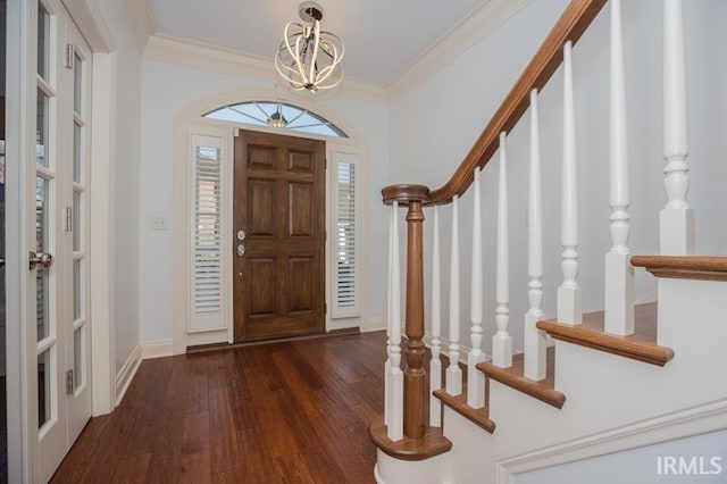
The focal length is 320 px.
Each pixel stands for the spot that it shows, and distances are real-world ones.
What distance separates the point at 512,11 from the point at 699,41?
114cm

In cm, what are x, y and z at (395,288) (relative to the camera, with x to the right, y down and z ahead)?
(13, 18, 127)

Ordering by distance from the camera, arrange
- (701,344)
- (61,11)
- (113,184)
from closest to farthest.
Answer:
(701,344) < (61,11) < (113,184)

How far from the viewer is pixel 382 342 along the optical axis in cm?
315

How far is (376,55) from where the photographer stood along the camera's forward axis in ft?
9.82

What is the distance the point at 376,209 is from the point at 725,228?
2.62 meters

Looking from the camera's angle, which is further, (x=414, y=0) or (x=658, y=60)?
(x=414, y=0)

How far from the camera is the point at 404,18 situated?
8.23 ft

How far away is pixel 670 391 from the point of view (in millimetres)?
653

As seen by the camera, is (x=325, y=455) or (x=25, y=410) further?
(x=325, y=455)

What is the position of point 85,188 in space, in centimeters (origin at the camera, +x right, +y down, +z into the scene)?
(-146, -28, 170)

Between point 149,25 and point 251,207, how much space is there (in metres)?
1.58

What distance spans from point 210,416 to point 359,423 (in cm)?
82

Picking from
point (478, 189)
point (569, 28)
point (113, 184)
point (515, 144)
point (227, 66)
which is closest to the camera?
point (569, 28)

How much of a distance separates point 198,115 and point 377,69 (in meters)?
1.76

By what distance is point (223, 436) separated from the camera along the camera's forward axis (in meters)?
1.59

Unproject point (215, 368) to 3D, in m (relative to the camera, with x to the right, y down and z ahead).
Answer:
(-1.13, 0.96, 2.46)

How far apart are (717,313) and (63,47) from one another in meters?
2.37

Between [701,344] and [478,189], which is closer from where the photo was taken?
[701,344]

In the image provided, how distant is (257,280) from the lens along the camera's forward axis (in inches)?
121

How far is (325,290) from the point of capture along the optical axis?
11.0 feet

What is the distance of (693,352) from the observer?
62 centimetres

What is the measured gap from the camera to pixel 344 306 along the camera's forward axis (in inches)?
135
